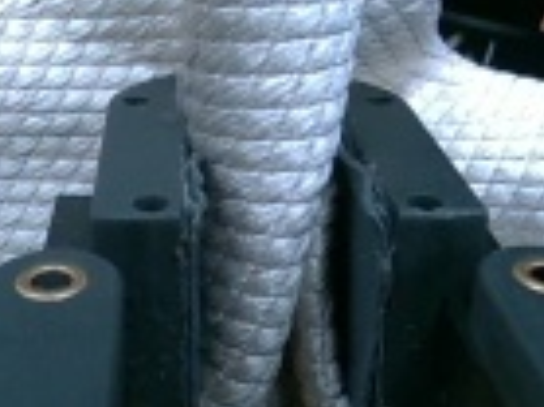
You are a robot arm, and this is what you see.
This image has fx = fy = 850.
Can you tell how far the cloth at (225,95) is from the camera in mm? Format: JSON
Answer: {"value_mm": 89}
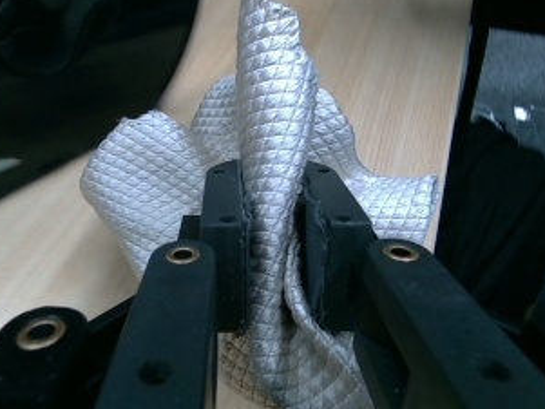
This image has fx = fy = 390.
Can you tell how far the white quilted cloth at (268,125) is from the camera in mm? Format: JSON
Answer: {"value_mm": 94}
